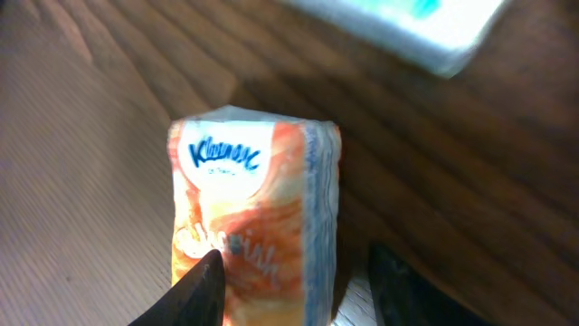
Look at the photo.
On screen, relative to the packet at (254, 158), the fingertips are lower.
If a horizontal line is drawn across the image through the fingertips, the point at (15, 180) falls above it.
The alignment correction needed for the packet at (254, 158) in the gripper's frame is 0.9 centimeters to the left and 3.7 centimeters up.
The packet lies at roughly 8.4 centimeters from the camera.
